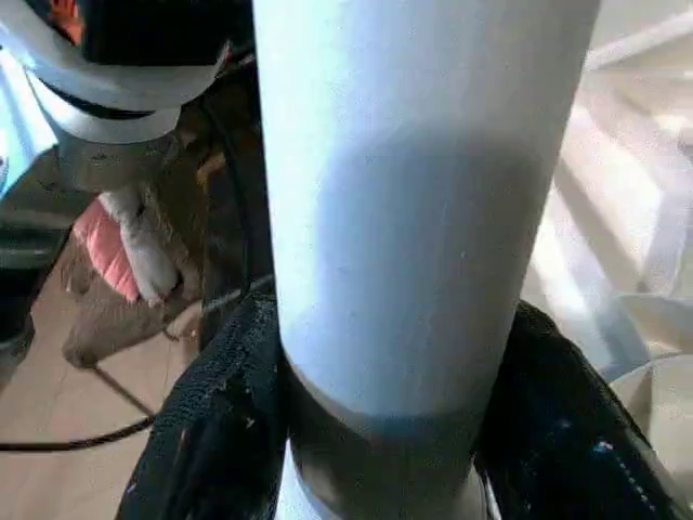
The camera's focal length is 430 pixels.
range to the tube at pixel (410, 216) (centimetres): 5.3
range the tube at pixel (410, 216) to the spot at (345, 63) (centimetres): 1.9
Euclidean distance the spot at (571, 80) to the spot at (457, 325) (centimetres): 3.5
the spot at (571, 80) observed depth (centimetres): 5.1
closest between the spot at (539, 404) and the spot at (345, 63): spot at (345, 63)
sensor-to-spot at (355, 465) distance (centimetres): 7.7
